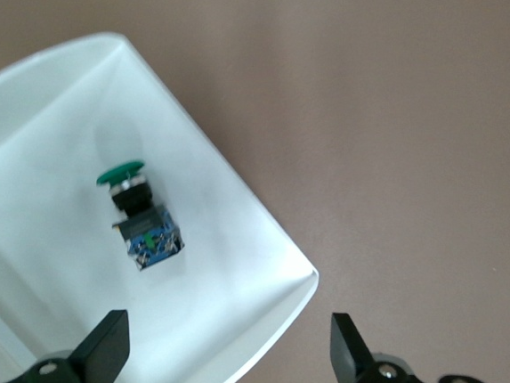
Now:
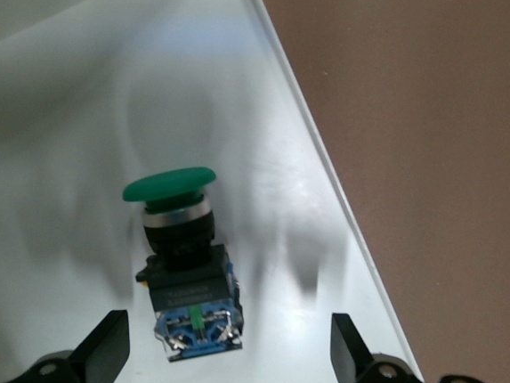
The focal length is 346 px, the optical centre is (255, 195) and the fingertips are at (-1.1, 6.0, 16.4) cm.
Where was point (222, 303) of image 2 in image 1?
[160, 228]
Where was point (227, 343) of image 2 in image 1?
[169, 252]
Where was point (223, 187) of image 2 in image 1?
[156, 172]
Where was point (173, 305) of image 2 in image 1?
[133, 235]
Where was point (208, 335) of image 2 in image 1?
[158, 249]
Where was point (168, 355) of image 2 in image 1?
[139, 268]
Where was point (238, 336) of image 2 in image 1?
[175, 247]
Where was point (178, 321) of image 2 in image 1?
[139, 246]
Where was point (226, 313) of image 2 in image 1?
[164, 235]
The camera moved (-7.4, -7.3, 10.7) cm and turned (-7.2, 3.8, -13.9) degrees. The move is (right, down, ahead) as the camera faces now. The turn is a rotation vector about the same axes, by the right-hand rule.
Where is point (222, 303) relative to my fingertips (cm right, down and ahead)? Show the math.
In image 1: (160, 228)
Lens distortion: small
With the camera's turn undone = (160, 228) rotated by (7.2, -3.8, 13.9) degrees = (135, 158)
Shift in y = 158 - 303 = -145 px
Pixels from centre = 158 - 195 = -37 px
Depth = (focal length * move down - pixels from centre * move ahead) / shift = (346 * (-7.3) - (-37) * 10.7) / (-145) = (-2525.8 - (-395.9)) / (-145) = -2129.9 / (-145) = 14.7 cm
Right of the camera = (x - centre x) * depth / focal length = (222 - 255) * 14.7 / 346 = -1.4 cm
Down from the camera = (y - centre y) * depth / focal length = (303 - 195) * 14.7 / 346 = 4.6 cm
Offset = (right, down, depth) - fingertips = (-1.4, 4.6, 14.7) - (-1.1, 6.0, 16.4) = (-0.3, -1.4, -1.7) cm
Between the fingers? maybe
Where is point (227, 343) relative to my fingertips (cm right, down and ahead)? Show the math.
In image 1: (169, 252)
Lens distortion: small
With the camera's turn undone = (169, 252) rotated by (7.2, -3.8, 13.9) degrees = (139, 184)
Shift in y = 184 - 343 = -159 px
Pixels from centre = 184 - 195 = -11 px
Depth = (focal length * move down - pixels from centre * move ahead) / shift = (346 * (-7.3) - (-11) * 10.7) / (-159) = (-2525.8 - (-117.7)) / (-159) = -2408.1 / (-159) = 15.1 cm
Right of the camera = (x - centre x) * depth / focal length = (227 - 255) * 15.1 / 346 = -1.2 cm
Down from the camera = (y - centre y) * depth / focal length = (343 - 195) * 15.1 / 346 = 6.5 cm
Offset = (right, down, depth) - fingertips = (-1.2, 6.5, 15.1) - (-1.1, 6.0, 16.4) = (-0.1, 0.5, -1.3) cm
Between the fingers? yes
